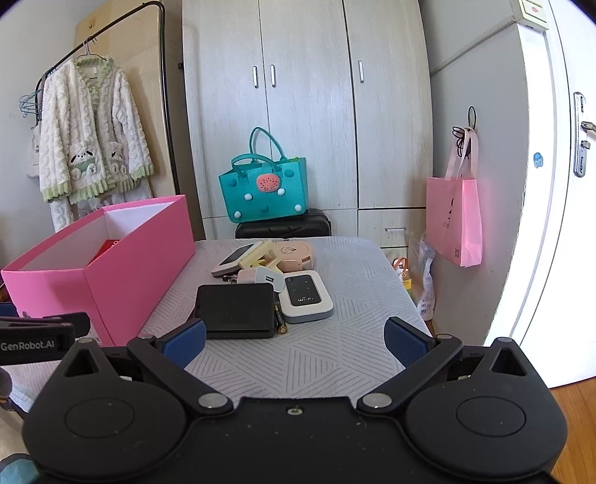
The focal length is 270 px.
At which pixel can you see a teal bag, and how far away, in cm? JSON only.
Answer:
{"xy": [263, 192], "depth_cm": 98.7}

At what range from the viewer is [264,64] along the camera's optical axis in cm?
92.9

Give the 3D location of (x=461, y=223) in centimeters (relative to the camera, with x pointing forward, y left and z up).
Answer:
(70.0, -49.0, 10.5)

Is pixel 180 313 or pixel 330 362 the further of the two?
pixel 180 313

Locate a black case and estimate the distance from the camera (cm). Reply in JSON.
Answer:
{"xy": [235, 311], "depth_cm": 28.6}

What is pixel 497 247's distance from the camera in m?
0.62

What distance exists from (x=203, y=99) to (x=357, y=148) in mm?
695

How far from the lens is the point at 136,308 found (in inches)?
11.49

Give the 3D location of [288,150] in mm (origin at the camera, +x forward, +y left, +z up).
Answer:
(1090, 20, 448)

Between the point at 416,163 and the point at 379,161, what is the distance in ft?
0.57

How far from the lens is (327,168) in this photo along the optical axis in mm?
1115

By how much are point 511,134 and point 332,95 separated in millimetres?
722

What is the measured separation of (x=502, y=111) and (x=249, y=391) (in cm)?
83.2

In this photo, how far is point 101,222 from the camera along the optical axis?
44.1cm

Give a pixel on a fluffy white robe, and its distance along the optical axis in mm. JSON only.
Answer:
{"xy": [93, 134], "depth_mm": 840}

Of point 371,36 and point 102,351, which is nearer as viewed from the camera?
point 102,351

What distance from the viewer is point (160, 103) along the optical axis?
1098 mm

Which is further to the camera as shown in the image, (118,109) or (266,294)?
(118,109)

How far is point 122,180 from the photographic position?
3.418 feet

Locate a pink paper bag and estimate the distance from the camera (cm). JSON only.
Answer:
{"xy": [455, 220], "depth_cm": 75.0}

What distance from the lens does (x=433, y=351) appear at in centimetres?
7.6
